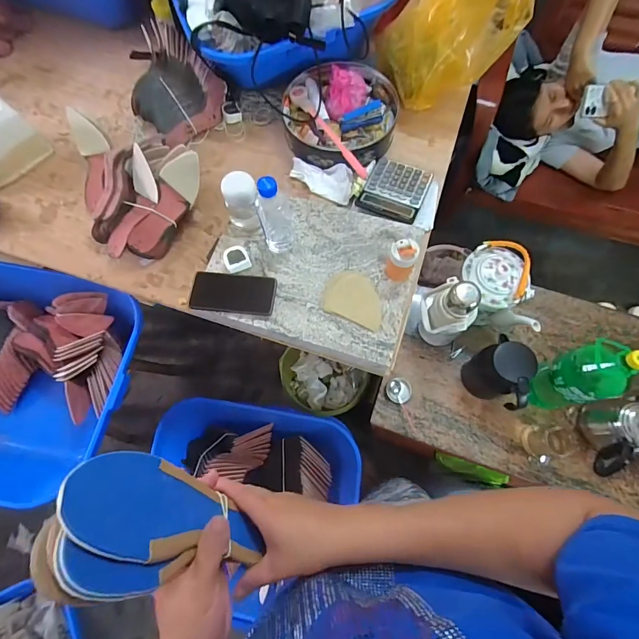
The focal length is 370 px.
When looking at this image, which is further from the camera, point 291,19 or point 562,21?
point 562,21

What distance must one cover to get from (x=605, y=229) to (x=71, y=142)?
6.373 feet

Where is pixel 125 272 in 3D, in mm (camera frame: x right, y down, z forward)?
(-428, -103, 816)

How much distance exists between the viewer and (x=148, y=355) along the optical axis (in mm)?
1511

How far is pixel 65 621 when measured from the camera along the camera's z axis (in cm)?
111.0

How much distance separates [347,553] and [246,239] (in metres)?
0.60

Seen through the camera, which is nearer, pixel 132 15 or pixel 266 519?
pixel 266 519

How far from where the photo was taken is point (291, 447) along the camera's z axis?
1.14 metres

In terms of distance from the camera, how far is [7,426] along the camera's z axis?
1019 millimetres

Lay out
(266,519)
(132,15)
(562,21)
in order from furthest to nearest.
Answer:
(562,21)
(132,15)
(266,519)

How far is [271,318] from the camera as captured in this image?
70.9cm

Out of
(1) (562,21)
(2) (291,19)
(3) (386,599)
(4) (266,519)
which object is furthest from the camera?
(1) (562,21)

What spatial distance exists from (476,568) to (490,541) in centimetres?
2.5

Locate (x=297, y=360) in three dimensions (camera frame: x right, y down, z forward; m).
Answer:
(-0.072, 0.135, 1.218)

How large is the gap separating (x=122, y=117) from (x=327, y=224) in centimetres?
65.2

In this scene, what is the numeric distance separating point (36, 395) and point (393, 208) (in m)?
1.05

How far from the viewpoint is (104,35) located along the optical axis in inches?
41.32

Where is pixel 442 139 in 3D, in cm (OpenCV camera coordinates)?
(30.0, -43.9, 90.2)

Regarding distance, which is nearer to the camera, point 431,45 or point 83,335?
point 431,45

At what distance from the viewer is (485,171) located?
123.5 centimetres

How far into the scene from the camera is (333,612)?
0.865ft

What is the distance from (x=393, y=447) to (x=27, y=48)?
1.65 meters

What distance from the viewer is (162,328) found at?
154.0 centimetres
